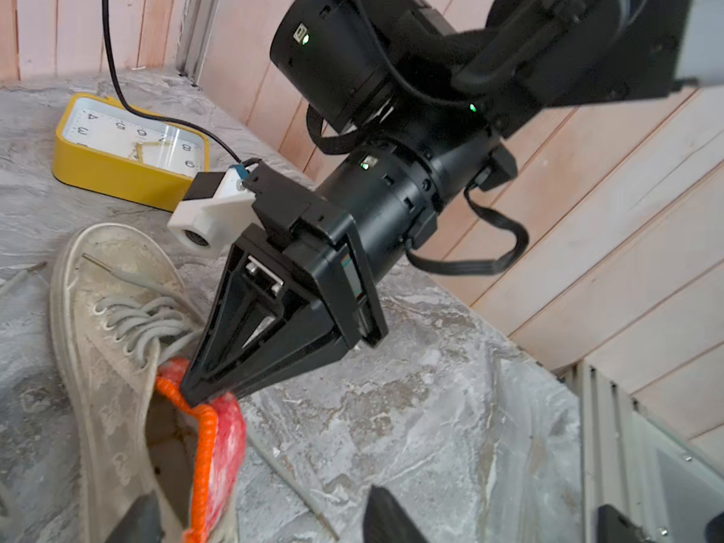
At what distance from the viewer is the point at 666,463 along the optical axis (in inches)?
21.90

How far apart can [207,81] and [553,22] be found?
1.973 ft

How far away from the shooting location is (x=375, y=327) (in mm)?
210

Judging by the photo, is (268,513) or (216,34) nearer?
(268,513)

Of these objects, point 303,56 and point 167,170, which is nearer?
point 303,56

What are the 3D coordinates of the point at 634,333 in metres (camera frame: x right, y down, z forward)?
(0.319, 0.071, 0.600)

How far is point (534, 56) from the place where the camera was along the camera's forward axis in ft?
0.58

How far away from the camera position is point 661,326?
588 mm

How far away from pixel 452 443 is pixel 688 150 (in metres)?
0.38

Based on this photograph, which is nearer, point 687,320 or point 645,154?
point 645,154

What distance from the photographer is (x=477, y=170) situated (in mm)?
234

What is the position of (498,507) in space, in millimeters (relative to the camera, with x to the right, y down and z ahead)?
(106, 182, 376)

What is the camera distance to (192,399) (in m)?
0.18

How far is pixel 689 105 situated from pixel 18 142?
2.171 feet

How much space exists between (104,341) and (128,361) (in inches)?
1.00

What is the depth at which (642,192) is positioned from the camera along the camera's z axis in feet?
1.78

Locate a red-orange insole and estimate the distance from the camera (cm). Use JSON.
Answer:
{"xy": [221, 445], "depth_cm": 18.1}

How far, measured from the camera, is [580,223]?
0.57 meters
